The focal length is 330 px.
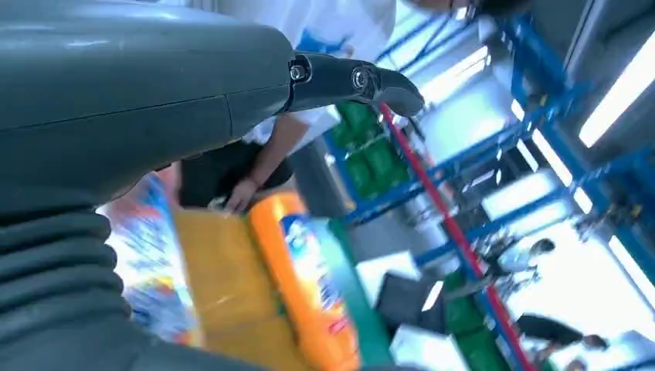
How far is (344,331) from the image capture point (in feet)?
1.38

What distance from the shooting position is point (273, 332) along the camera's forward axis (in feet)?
1.38

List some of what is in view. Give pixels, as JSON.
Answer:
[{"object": "sheet", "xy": [208, 263]}]
